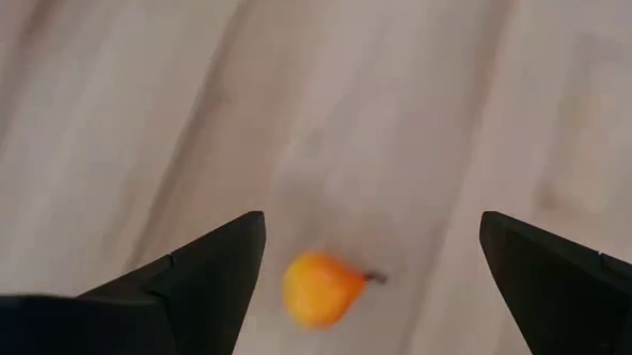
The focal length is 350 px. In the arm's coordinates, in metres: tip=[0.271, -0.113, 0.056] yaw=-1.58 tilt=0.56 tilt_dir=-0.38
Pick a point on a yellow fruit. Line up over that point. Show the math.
Yellow fruit: pixel (324, 284)
Going straight down, the gripper lands at: (338, 229)
Offset right in the picture ≈ -0.011 m
Offset up in the picture ≈ -0.022 m
Picture right, in the arm's axes = (cos(yaw), sin(yaw)) = (cos(-1.58), sin(-1.58)) = (-0.009, -1.000)
Picture up, in the arm's axes = (-sin(yaw), cos(yaw)) = (1.000, -0.009)
Move = offset right · picture right + offset up · picture up = -0.011 · (-0.009, -1.000) + (-0.022) · (1.000, -0.009) = (-0.022, 0.011) m
Goal = tip + move = (0.271, -0.113) + (-0.022, 0.011) = (0.249, -0.102) m
Length of the move = √((-0.022)² + 0.011²) = 0.025 m
Already lined up (within 0.02 m)? 0.025 ≥ 0.02, so no
